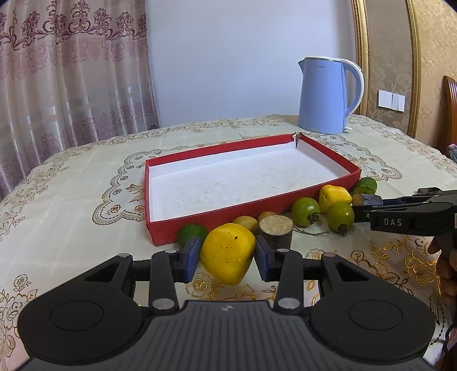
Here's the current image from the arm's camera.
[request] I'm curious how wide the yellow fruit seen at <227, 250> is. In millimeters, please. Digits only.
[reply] 34
